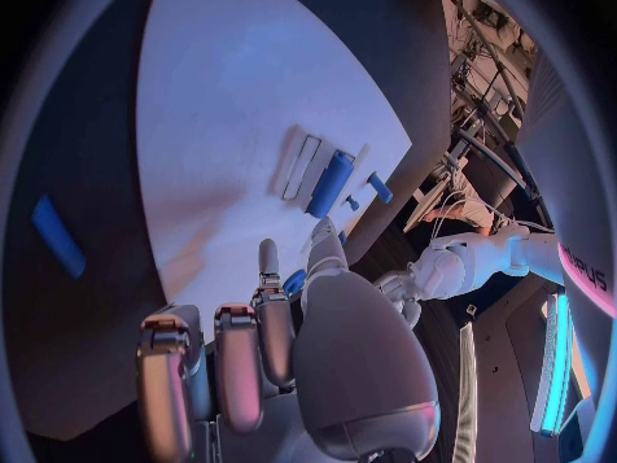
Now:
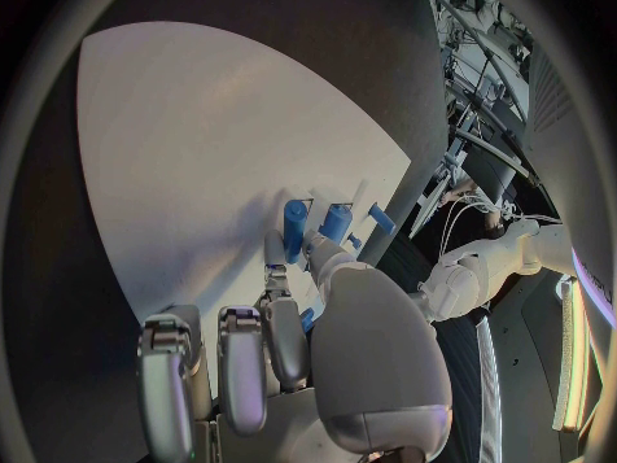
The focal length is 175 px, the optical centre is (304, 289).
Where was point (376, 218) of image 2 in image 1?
[375, 187]
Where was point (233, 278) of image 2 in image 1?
[243, 200]
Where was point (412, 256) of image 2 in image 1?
[404, 249]
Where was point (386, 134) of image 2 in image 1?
[391, 109]
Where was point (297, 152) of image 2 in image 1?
[315, 98]
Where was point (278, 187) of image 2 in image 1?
[295, 123]
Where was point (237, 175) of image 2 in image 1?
[266, 100]
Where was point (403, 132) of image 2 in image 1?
[407, 114]
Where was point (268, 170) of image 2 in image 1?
[291, 105]
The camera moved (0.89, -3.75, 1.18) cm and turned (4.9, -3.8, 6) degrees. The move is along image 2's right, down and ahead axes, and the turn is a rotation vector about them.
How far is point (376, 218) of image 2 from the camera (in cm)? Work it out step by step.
In image 1: (375, 187)
Lens distortion: too large to triangulate
Estimated depth ~ 23.3 cm
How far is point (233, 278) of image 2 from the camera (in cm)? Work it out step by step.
In image 1: (243, 200)
Lens distortion: too large to triangulate
Estimated depth ~ 13.7 cm
